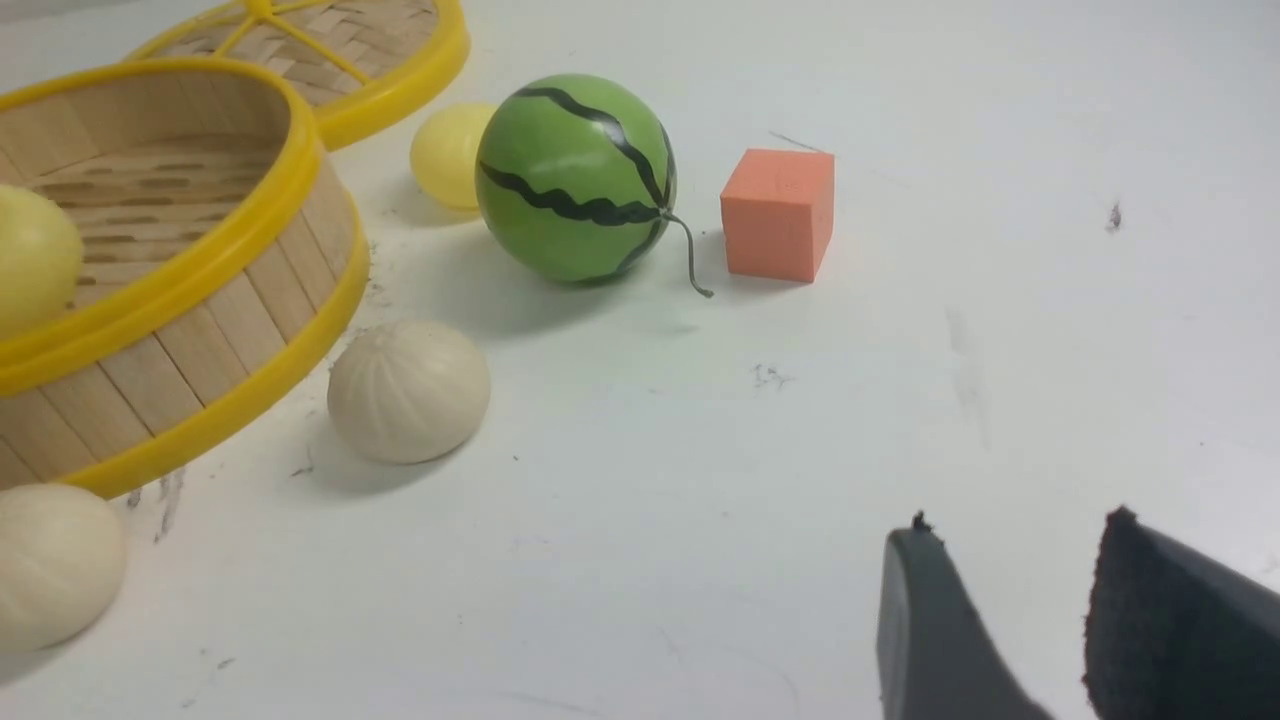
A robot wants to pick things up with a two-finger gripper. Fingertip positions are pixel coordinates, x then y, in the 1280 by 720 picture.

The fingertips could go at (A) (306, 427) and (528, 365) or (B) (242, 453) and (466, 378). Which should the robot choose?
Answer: A

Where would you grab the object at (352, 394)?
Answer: [[293, 455], [543, 378]]

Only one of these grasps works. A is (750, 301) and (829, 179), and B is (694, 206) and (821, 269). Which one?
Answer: A

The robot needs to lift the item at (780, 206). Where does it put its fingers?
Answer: [[713, 226], [855, 245]]

